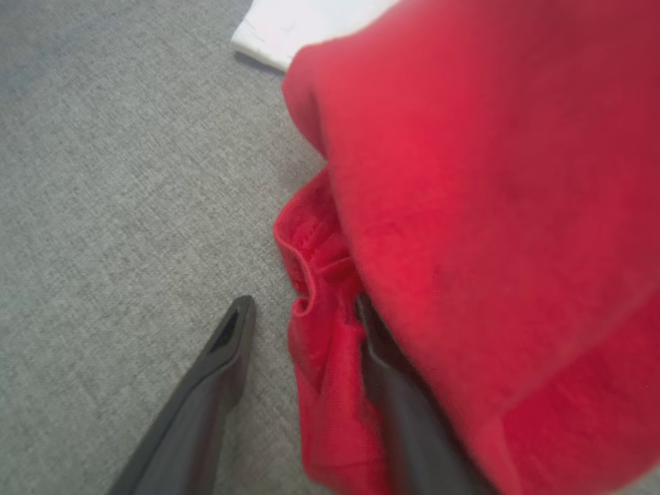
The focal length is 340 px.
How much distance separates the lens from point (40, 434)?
0.084m

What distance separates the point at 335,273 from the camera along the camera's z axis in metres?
0.100

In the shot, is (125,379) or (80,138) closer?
(125,379)

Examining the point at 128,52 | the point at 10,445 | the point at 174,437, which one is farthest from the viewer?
the point at 128,52

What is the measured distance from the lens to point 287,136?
13.4 centimetres

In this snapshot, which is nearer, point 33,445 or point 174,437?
point 174,437

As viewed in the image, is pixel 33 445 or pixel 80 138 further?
pixel 80 138

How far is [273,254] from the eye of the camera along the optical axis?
0.360 feet

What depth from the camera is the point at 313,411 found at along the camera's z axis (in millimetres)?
88

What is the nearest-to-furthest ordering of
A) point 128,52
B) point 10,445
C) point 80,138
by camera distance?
point 10,445, point 80,138, point 128,52

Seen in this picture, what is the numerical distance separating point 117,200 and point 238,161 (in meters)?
0.046

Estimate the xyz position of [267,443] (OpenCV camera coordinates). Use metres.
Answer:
(-0.017, 0.052, 0.085)

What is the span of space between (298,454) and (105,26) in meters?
0.214

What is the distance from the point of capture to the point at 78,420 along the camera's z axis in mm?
86

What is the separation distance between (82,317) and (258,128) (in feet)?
0.302

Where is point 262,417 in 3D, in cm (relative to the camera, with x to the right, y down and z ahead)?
(-1.8, 4.6, 8.7)

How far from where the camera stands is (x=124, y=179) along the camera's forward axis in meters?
0.123

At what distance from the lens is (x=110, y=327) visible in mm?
97

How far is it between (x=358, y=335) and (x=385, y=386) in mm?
17

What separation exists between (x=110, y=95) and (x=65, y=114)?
0.020 metres

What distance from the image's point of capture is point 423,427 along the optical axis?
0.214 feet

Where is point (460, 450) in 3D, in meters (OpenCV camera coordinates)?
(0.024, 0.037, 0.061)

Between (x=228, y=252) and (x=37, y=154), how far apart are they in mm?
95
